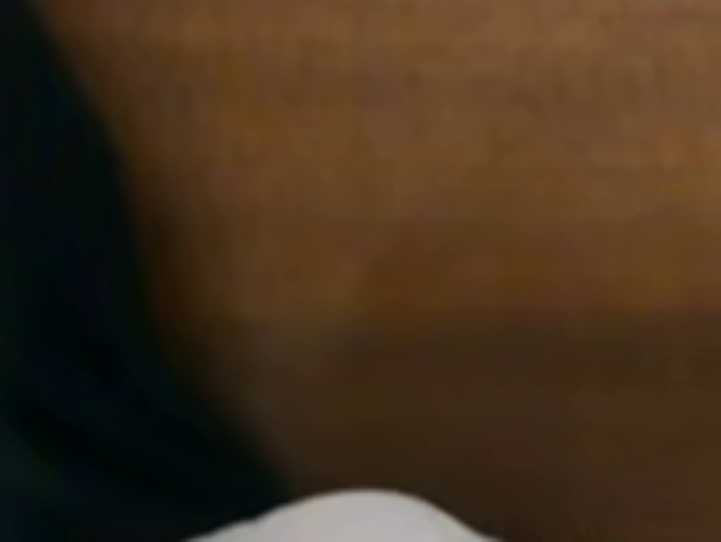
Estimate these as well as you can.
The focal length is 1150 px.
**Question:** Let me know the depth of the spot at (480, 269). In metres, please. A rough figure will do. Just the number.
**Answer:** 0.23

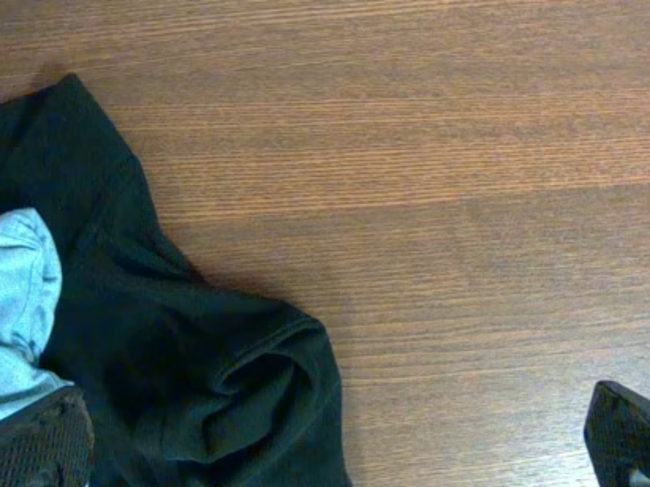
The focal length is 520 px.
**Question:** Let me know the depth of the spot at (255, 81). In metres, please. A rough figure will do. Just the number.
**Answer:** 0.31

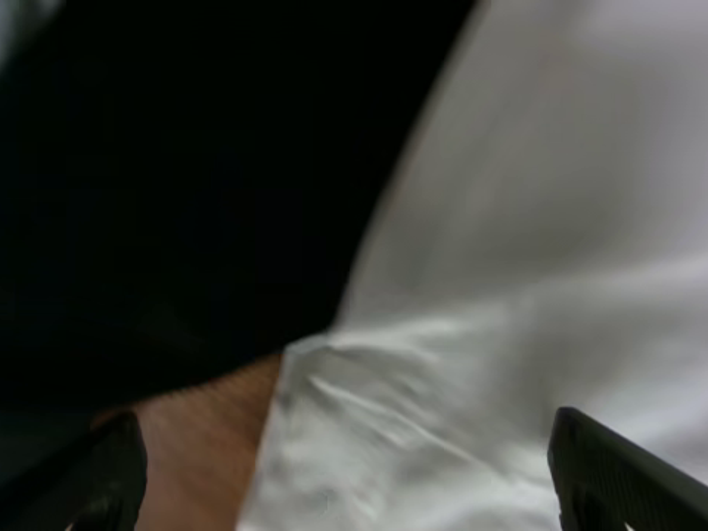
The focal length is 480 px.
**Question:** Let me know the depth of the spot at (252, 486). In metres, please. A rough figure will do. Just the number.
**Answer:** 0.12

